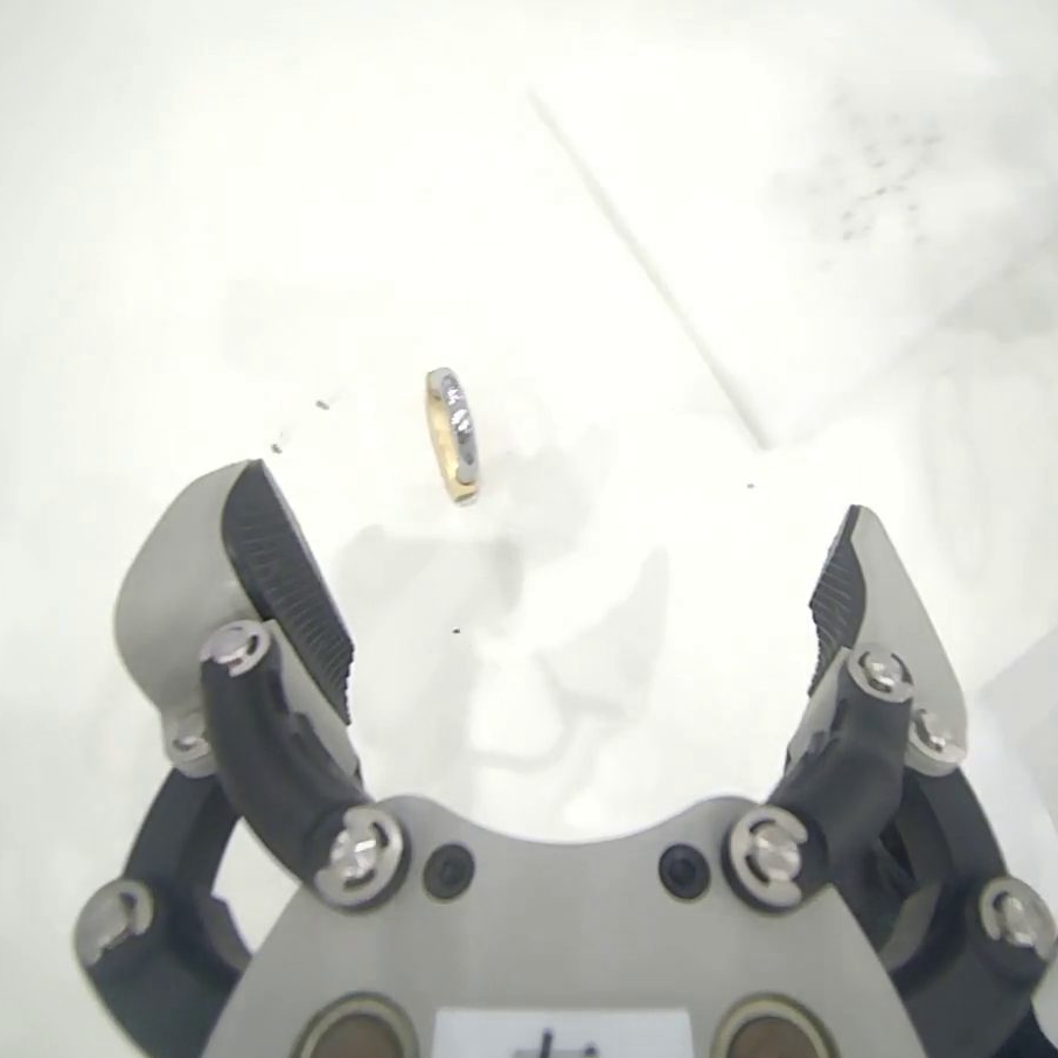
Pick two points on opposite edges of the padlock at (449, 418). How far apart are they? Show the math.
Real span ≈ 5.3 cm
Edges: (437, 369), (469, 500)
Span in the image = √((469 − 437)² + (500 − 369)²) = 135 px
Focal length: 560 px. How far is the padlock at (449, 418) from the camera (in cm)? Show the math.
Depth = focal length × real span ÷ span in the image = 560 × 5.3 ÷ 135 = 22.0 cm
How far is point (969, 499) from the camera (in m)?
0.299
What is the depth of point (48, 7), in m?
0.196
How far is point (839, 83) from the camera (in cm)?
29.3
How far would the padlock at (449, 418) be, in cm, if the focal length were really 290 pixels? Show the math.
Depth = focal length × real span ÷ span in the image = 290 × 5.3 ÷ 135 = 11.4 cm
